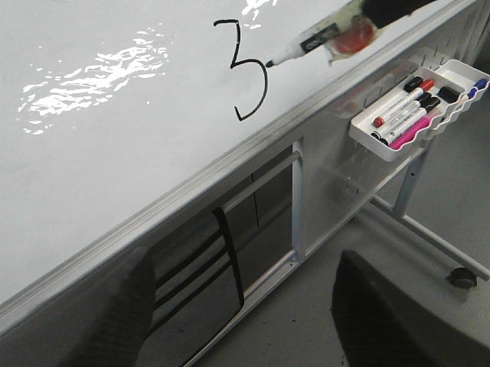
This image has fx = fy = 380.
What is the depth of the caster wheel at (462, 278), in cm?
114.0
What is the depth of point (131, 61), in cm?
30.3
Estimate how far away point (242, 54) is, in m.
0.350
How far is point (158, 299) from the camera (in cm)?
44.1
